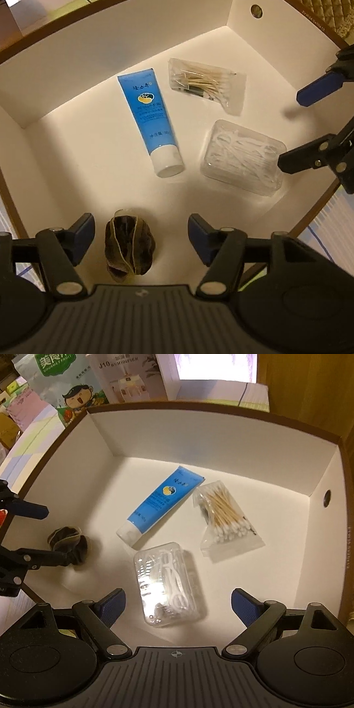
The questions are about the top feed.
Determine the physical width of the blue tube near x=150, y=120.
Roughly 0.034 m.

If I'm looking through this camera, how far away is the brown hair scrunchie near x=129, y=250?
Roughly 0.174 m.

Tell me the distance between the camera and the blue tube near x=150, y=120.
Roughly 0.250 m.

